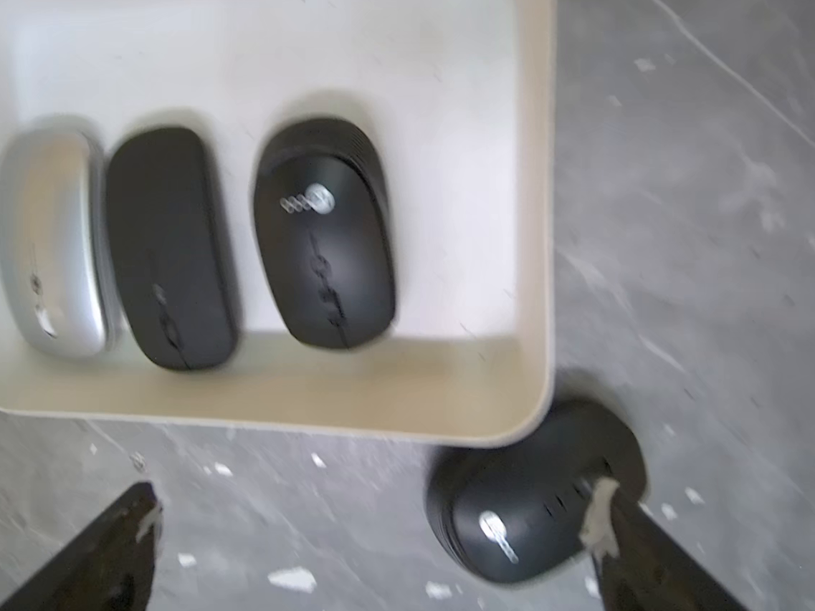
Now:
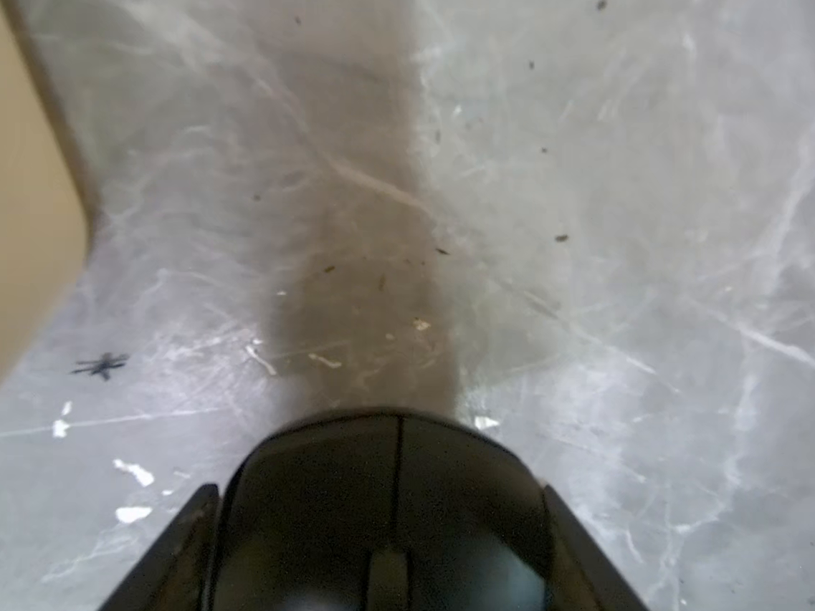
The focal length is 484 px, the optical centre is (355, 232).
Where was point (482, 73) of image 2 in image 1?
[726, 319]
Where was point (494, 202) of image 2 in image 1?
[722, 378]
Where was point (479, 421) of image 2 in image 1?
[692, 494]
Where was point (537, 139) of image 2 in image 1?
[748, 353]
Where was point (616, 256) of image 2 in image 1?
[784, 420]
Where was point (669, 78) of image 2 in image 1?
out of view
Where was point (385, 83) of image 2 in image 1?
[679, 314]
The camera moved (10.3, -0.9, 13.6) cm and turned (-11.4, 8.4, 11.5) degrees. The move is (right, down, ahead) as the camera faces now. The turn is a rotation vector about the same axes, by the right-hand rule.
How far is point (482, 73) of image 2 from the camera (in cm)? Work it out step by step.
Match in image 1: (726, 319)
Lens distortion: small, but non-square pixels can throw off triangulation
Estimated depth ≈ 9.4 cm
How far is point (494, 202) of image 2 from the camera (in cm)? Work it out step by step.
Match in image 1: (722, 378)
Lens distortion: small, but non-square pixels can throw off triangulation
Estimated depth ≈ 10.3 cm
